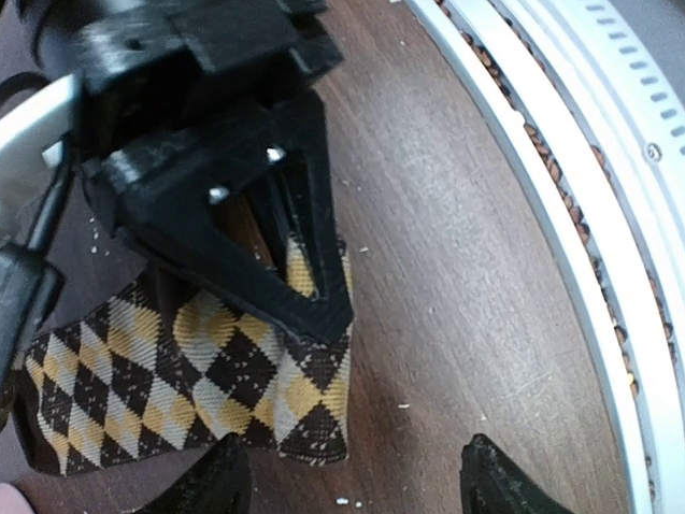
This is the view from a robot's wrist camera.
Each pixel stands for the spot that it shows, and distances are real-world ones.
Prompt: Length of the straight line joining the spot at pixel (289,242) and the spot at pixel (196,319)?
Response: 49 millimeters.

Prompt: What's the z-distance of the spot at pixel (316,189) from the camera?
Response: 110 millimeters.

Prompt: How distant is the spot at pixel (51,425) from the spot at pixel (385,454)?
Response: 183 millimeters.

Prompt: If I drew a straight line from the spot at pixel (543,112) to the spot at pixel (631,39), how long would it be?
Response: 99 millimeters.

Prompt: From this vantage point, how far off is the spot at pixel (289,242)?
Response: 121 millimeters.

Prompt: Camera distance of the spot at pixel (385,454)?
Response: 132 millimeters.

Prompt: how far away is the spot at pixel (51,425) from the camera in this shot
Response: 143 millimeters.

